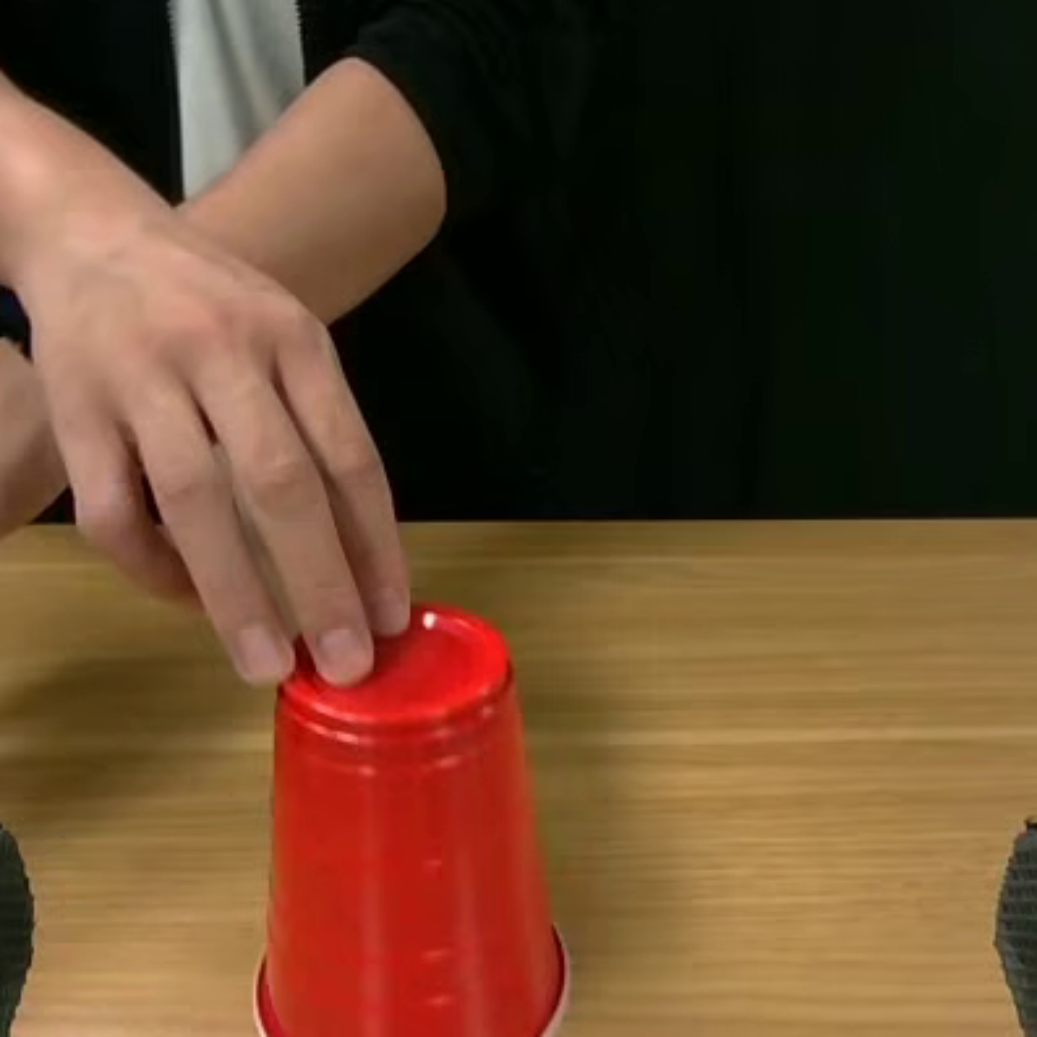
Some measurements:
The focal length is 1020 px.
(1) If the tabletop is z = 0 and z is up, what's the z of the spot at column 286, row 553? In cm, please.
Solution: 14.5 cm
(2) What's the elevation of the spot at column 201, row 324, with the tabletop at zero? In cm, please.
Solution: 19.8 cm
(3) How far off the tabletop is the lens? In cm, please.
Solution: 25.5 cm
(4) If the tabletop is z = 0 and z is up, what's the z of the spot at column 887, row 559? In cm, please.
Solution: 0.0 cm
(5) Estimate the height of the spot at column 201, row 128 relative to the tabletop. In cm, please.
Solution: 23.9 cm
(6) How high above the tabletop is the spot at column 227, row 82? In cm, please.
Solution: 26.3 cm
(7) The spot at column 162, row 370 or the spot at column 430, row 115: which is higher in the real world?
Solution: The spot at column 430, row 115
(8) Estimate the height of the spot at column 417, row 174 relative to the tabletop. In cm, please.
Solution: 22.4 cm
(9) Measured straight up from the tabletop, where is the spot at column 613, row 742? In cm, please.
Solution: 0.0 cm
